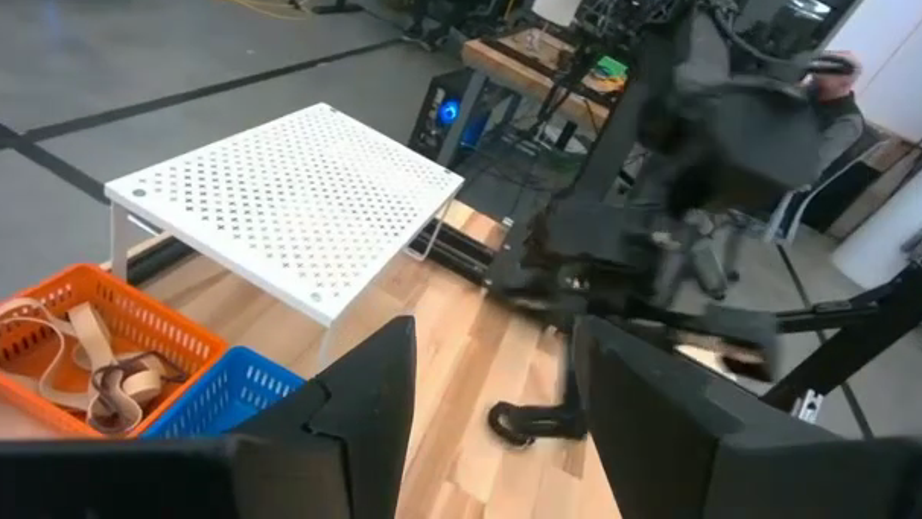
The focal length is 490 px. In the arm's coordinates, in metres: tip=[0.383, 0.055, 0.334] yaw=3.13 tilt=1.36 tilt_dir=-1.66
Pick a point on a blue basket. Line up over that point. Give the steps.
Blue basket: pixel (245, 382)
Going straight down, the gripper lands: below the picture
Gap right in the picture: about -0.093 m
Gap up in the picture: about 0.216 m
Picture right, in the arm's axes = (cos(yaw), sin(yaw)) = (cos(3.13), sin(3.13)) = (-1.000, 0.012)
Picture up, in the arm's axes = (-sin(yaw), cos(yaw)) = (-0.012, -1.000)
Move = gap right * picture right + gap up * picture up = -0.093 * (-1.000, 0.012) + 0.216 * (-0.012, -1.000) = (0.090, -0.217) m
Target = tip + move = (0.383, 0.055) + (0.090, -0.217) = (0.473, -0.162) m
Length of the move = sqrt(0.090^2 + (-0.217)^2) = 0.235 m
Lined up to begin with (within 0.02 m)? 0.235 >= 0.02, so no
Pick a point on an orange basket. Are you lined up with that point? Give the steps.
Orange basket: pixel (146, 327)
Going straight down, the gripper lands: below the picture
Gap right in the picture: about -0.189 m
Gap up in the picture: about 0.241 m
Picture right, in the arm's axes = (cos(yaw), sin(yaw)) = (cos(3.13), sin(3.13)) = (-1.000, 0.012)
Picture up, in the arm's axes = (-sin(yaw), cos(yaw)) = (-0.012, -1.000)
Move = gap right * picture right + gap up * picture up = -0.189 * (-1.000, 0.012) + 0.241 * (-0.012, -1.000) = (0.186, -0.243) m
Target = tip + move = (0.383, 0.055) + (0.186, -0.243) = (0.569, -0.188) m
Length of the move = sqrt(0.186^2 + (-0.243)^2) = 0.306 m
Lined up (within 0.02 m)? 0.306 >= 0.02, so no
